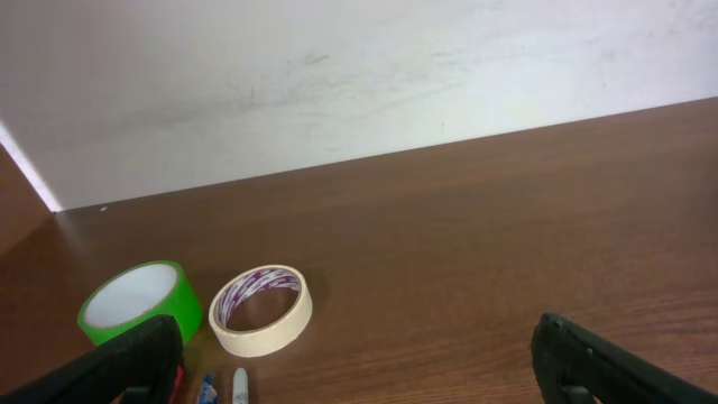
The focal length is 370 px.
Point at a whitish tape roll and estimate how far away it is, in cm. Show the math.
Location: (248, 343)
Edges: (214, 331), (308, 291)
Apparent size = sqrt((308 - 214)**2 + (331 - 291)**2) = 102 px
Physical size ~ 8.4 cm
Distance from the camera = focal length * physical size / apparent size = 370 * 8.4 / 102 = 30.5 cm
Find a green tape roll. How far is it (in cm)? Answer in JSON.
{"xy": [148, 292], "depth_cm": 36.0}
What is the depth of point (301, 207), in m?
0.516
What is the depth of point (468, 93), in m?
0.576
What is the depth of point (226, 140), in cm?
60.2
